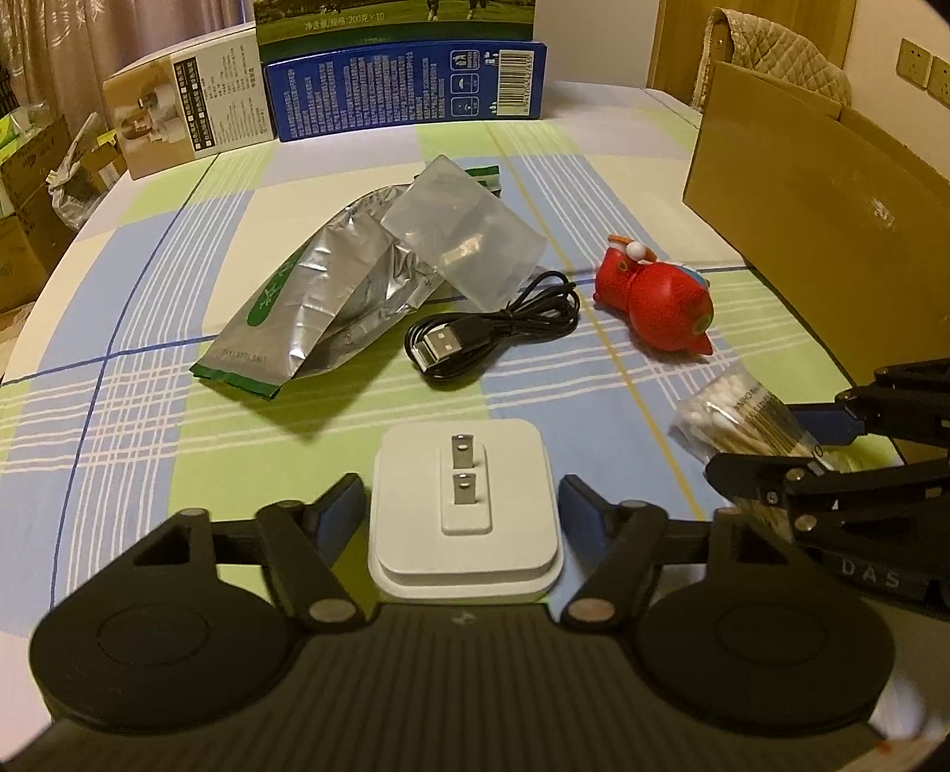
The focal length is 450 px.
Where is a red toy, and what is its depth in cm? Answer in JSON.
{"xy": [659, 297], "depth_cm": 18.9}
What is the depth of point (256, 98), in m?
0.349
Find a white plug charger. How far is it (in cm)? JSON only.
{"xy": [409, 504], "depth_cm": 12.8}
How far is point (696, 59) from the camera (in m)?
0.516
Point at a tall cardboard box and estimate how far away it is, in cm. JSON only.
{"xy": [802, 195], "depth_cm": 19.8}
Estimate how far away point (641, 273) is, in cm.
20.1
